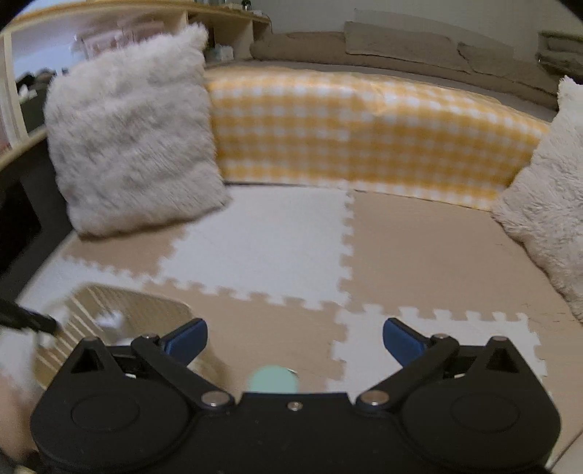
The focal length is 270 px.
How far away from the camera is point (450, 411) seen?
0.149ft

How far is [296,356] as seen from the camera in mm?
284

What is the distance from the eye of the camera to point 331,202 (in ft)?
1.66

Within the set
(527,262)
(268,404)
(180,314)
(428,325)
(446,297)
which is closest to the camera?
(268,404)

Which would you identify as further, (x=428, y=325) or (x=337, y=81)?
(x=337, y=81)

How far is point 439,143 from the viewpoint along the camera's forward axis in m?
0.41

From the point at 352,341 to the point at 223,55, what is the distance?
1445 mm

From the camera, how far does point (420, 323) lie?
30.3 centimetres

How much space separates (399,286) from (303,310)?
0.14 metres

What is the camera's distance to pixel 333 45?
1.17m

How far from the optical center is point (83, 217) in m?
0.41

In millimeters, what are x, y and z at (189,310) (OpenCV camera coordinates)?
(-95, 51, 222)

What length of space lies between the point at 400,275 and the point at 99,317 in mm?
406

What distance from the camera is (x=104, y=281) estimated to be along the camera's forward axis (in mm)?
373

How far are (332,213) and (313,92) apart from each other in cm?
22.1

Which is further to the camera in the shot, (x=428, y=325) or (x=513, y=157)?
(x=513, y=157)

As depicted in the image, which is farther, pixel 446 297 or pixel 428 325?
pixel 446 297

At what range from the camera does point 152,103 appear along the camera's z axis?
35.1 cm

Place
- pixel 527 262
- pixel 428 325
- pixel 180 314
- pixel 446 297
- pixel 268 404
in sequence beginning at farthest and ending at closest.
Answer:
pixel 527 262
pixel 446 297
pixel 428 325
pixel 180 314
pixel 268 404

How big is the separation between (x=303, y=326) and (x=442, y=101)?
432 mm

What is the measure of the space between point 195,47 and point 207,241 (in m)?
0.36

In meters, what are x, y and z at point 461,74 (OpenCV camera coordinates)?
(0.922, -0.999, 1.064)

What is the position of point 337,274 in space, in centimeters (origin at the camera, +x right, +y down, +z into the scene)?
(5.7, 2.9, 37.3)
